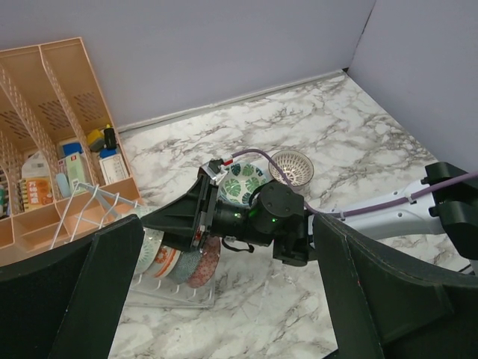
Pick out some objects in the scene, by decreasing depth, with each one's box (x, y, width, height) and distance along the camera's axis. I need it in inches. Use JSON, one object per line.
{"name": "white box", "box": [99, 154, 29, 31], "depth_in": 27.9}
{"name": "orange plastic storage organizer", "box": [0, 38, 140, 228], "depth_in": 26.8}
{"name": "white wire dish rack", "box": [50, 182, 165, 126], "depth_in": 25.9}
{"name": "orange package", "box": [22, 177, 31, 34], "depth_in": 25.7}

